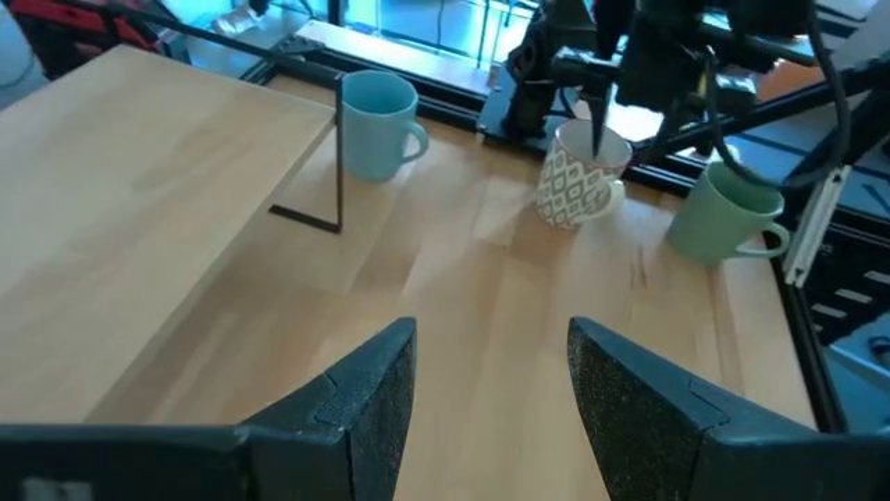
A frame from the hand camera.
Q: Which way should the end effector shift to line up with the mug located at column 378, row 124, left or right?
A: left
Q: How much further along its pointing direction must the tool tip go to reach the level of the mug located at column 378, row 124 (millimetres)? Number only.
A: 393
